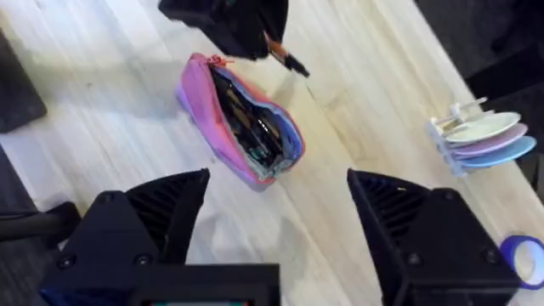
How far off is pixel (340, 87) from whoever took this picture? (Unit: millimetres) I'd say 575 mm.
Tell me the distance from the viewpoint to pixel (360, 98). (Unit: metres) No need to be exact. About 0.58 m from the camera.
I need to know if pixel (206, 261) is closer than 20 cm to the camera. No.
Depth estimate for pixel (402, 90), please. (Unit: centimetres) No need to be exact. I'd estimate 61 cm.
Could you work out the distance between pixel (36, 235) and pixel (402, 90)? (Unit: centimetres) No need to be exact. It's about 62 cm.
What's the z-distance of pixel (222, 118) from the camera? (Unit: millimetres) Depth: 423 mm.
